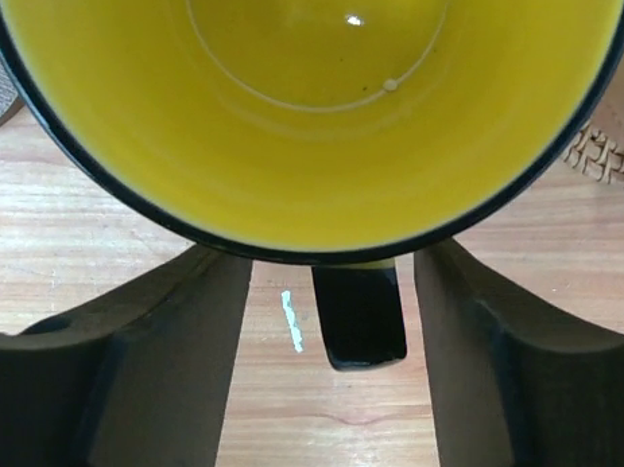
1. Depth of the yellow cup @ x=314, y=53 from the viewer?
Approximately 14.4 cm.
2. To get my fingers lined up with the yellow cup @ x=314, y=53, which way and how far do I move sideways?
0.5 cm to the left.
